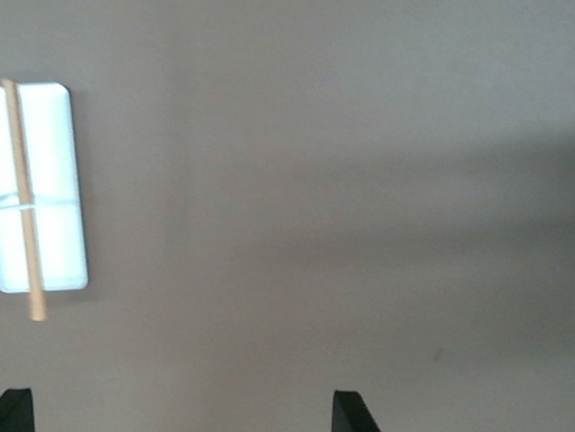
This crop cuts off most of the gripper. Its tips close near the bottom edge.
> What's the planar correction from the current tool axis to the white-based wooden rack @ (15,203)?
18.9 cm to the left, 5.8 cm up
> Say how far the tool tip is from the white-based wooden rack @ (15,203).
39.9 cm
